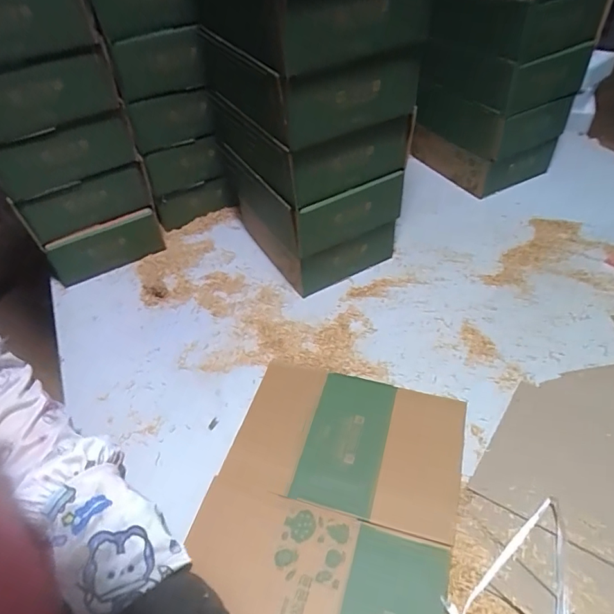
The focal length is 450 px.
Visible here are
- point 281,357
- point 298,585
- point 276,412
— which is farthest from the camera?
point 281,357

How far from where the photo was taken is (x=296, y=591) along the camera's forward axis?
45.9 cm

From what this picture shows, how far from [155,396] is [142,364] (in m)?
0.07

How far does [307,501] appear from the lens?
20.43 inches

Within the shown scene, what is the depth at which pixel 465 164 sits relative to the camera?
96.5cm

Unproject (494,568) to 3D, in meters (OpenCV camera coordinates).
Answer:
(0.192, 0.268, 0.465)

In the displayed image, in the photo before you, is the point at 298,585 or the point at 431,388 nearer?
the point at 298,585

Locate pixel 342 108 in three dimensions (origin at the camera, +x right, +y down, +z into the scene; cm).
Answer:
(4.5, -25.3, 58.1)

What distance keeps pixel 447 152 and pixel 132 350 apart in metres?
0.76

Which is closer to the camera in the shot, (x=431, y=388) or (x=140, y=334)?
(x=431, y=388)

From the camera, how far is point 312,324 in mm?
729

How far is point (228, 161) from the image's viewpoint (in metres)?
0.84

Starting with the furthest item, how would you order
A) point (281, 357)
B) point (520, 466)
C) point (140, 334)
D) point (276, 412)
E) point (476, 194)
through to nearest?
1. point (476, 194)
2. point (140, 334)
3. point (281, 357)
4. point (276, 412)
5. point (520, 466)

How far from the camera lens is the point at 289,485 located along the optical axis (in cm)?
53.5

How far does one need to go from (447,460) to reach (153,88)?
746 millimetres

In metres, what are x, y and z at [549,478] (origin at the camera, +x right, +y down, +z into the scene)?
(0.277, 0.196, 0.520)

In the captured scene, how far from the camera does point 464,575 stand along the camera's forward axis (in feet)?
1.52

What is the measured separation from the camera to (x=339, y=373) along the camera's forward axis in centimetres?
65.3

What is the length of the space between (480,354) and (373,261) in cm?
25.7

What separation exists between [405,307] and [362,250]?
0.421ft

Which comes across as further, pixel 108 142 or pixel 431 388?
pixel 108 142

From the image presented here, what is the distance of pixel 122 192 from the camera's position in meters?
0.80

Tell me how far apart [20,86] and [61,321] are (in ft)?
1.17
